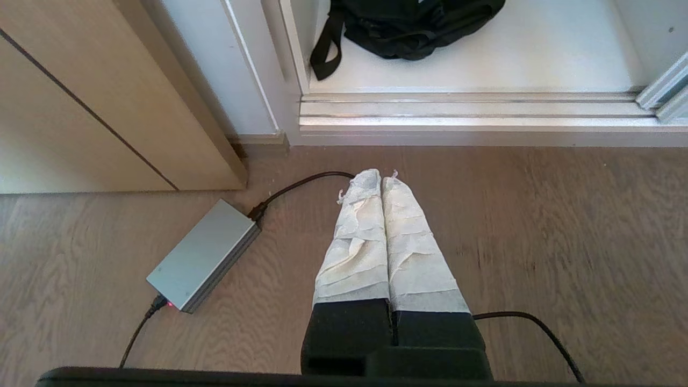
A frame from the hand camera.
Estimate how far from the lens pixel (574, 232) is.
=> About 740 millimetres
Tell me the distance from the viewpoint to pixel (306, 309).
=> About 701 millimetres
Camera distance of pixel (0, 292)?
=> About 755 millimetres
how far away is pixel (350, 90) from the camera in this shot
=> About 840 millimetres
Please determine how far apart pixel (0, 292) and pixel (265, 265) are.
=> About 585 millimetres
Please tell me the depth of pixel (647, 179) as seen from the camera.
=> About 781 millimetres
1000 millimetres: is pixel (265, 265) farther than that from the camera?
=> No
